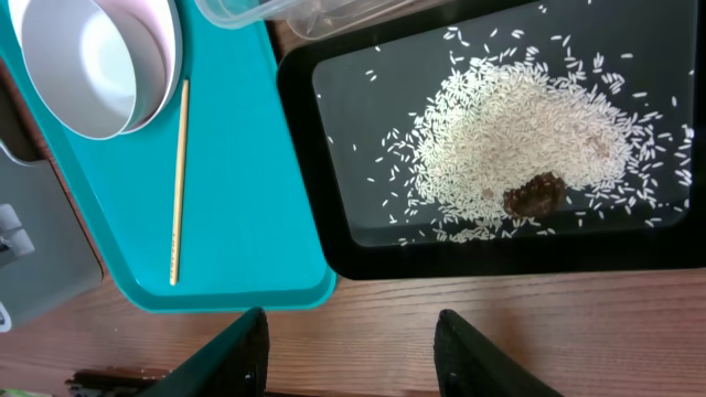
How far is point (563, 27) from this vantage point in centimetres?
22.5

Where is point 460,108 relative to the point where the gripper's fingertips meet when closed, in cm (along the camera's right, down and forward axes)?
(8.1, -9.9, 16.6)

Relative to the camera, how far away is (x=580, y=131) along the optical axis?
0.791ft

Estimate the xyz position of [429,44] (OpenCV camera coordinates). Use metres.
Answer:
(0.056, -0.108, 0.253)

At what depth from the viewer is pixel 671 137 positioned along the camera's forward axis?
0.228 meters

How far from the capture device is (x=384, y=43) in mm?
262

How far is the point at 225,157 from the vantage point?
0.341 metres

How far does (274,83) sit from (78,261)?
35.8cm

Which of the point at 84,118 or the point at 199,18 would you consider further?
the point at 84,118

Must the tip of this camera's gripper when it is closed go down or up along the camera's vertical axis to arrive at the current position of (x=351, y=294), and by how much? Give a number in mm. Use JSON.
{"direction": "down", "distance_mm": 62}

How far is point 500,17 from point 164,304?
454 mm

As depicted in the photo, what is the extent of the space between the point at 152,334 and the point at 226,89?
1.190 feet

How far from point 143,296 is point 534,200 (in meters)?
0.449

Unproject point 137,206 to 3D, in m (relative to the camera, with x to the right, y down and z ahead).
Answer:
(-0.240, 0.011, 0.402)

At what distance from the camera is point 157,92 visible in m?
0.313

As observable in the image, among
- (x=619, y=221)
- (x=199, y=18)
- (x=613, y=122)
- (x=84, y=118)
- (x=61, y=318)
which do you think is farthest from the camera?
(x=61, y=318)

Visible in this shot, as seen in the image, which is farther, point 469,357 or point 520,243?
point 520,243

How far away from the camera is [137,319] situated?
480 millimetres

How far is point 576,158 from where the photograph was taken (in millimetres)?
247

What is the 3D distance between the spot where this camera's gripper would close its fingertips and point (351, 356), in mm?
318

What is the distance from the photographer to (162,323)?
18.32 inches

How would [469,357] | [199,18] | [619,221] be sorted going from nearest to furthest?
1. [469,357]
2. [619,221]
3. [199,18]

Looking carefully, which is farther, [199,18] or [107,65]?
[107,65]

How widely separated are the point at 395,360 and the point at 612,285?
0.206 m

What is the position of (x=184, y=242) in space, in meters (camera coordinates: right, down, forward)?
(-0.184, 0.050, 0.397)

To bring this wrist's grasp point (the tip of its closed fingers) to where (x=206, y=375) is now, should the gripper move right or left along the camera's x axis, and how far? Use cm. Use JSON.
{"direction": "left", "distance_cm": 2.4}

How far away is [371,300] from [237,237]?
15.1 centimetres
